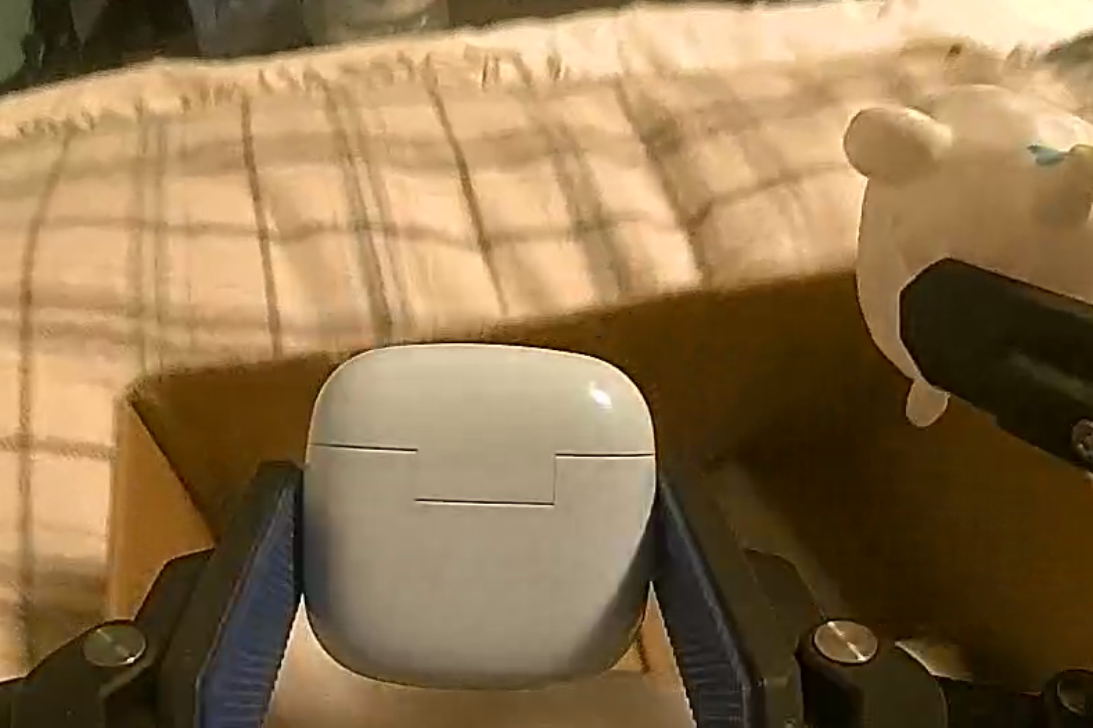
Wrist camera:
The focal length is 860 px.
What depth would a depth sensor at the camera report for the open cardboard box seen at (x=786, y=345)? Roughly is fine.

about 216 mm

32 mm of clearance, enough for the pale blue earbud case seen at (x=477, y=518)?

no

